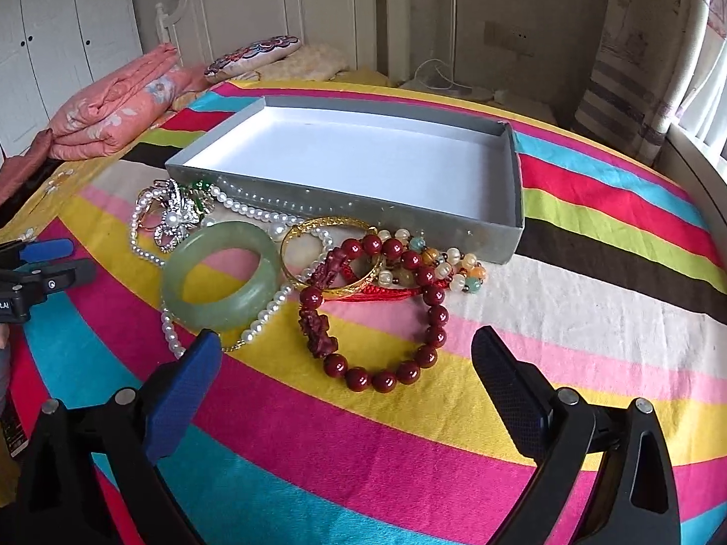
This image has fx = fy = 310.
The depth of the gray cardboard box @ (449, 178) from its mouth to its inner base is 1.1 inches.
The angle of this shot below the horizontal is 51°.
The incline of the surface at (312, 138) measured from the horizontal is 0°.
